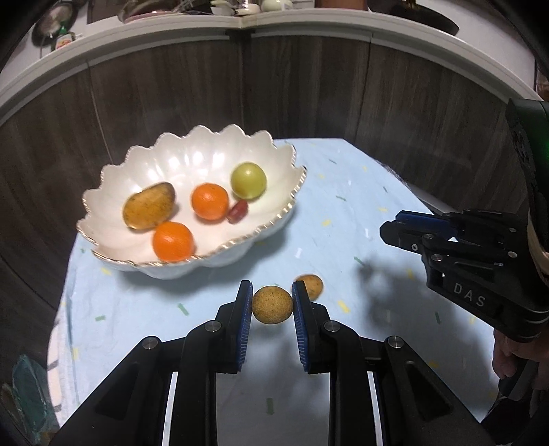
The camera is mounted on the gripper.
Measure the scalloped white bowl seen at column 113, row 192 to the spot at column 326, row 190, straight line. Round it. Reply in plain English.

The real-world distance between the scalloped white bowl seen at column 113, row 192 and the spot at column 326, row 190 is approximately 32 cm.

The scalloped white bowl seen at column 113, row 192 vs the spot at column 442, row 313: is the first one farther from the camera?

Yes

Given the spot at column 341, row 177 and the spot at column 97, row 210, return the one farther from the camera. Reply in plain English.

Comparing the spot at column 97, row 210 and the spot at column 341, row 177, the more distant object is the spot at column 341, row 177.

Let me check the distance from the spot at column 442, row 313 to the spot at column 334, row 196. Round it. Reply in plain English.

Going straight from the spot at column 442, row 313 to the spot at column 334, row 196 covers 22 cm.

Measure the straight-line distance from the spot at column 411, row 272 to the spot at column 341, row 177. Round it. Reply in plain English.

A straight line from the spot at column 411, row 272 to the spot at column 341, row 177 would be 19 cm long.

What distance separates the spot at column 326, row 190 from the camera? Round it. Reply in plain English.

The picture puts the spot at column 326, row 190 at a depth of 31 cm.

